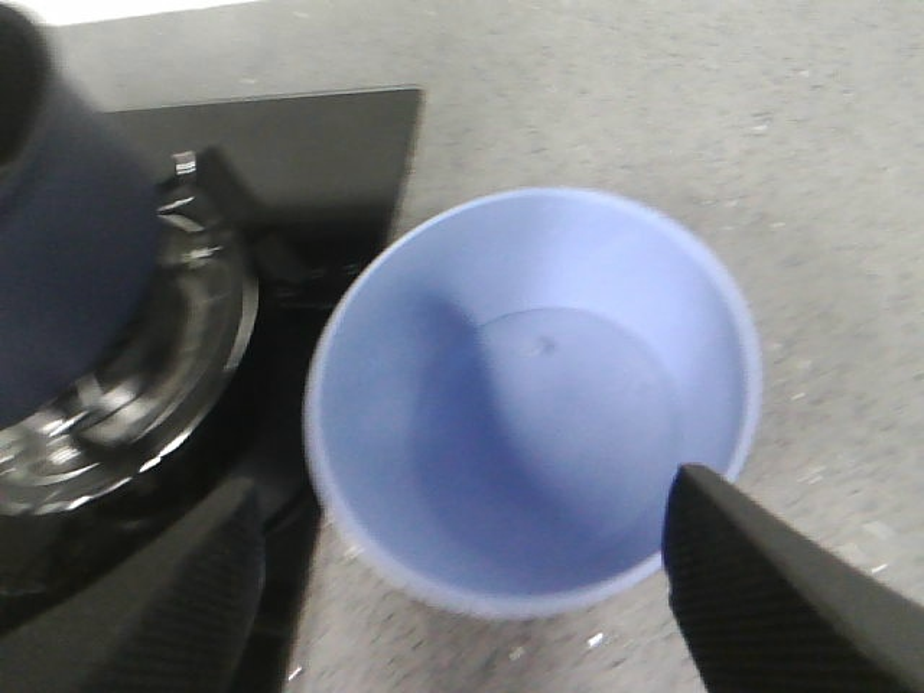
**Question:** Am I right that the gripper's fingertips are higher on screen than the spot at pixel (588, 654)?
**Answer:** yep

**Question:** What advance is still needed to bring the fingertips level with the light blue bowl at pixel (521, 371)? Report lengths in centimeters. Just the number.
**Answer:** 17.6

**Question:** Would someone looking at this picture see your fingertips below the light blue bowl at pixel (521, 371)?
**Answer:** yep

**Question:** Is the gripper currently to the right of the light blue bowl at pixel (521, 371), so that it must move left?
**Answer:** nope

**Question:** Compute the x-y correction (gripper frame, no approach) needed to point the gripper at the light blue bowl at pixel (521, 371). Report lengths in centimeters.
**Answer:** 2.5 to the right, 5.0 down

